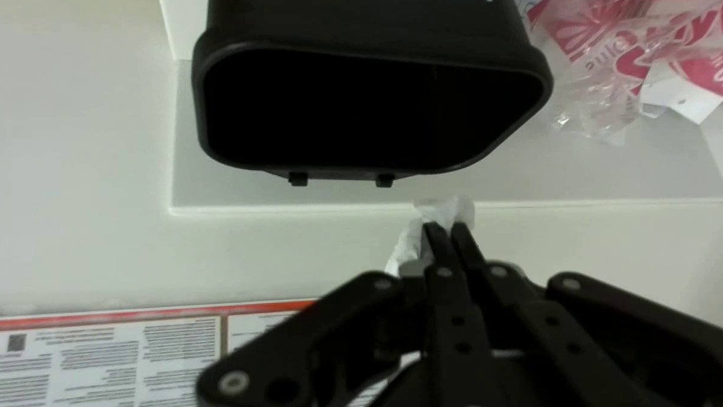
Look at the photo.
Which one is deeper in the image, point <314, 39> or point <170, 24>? point <170, 24>
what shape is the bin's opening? rounded trapezoid
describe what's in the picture A dark gripper holds a crumpled white tissue near an open black bin on a pale surface, with pink-and-clear plastic packaging at the upper right and a printed sheet at the lower left.
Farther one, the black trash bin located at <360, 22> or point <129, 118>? point <129, 118>
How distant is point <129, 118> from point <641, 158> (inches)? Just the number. 21.1
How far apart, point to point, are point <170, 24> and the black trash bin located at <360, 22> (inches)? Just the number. 8.9
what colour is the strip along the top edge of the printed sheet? The strip is red-orange.
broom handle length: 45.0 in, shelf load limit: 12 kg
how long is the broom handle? The broom handle is 45.0 in long.
